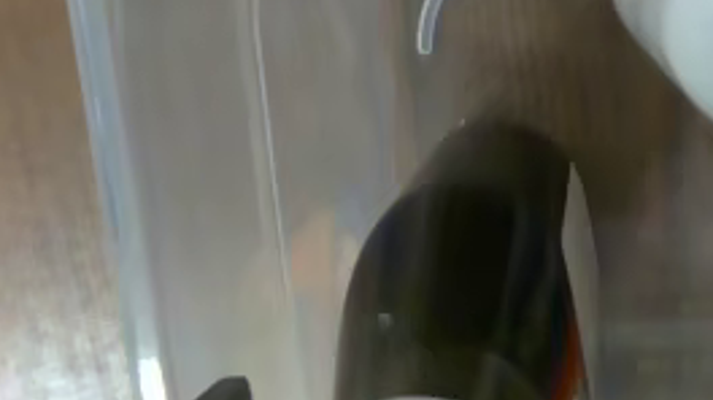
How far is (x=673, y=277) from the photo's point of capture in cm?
18.1

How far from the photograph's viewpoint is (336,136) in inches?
7.45

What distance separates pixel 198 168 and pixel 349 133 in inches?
1.39

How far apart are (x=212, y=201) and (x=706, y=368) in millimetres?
114

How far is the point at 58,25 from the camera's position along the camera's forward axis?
0.642 ft

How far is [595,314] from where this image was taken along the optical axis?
0.187 m

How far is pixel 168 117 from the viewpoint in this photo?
19.6 centimetres

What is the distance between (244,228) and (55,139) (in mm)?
47

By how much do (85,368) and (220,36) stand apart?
8.7 centimetres

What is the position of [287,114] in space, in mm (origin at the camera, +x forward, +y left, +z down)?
(190, 14, -19)

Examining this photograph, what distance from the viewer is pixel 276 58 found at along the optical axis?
187mm

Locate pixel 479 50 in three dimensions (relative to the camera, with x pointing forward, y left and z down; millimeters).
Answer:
(176, -25, -31)

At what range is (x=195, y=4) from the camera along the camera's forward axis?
0.615 ft

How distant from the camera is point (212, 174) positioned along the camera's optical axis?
0.198 metres

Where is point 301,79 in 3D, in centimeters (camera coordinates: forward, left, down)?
(18.7, 1.1, -2.6)

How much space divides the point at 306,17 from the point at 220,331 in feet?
0.247

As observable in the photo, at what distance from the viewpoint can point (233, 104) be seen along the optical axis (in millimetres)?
192
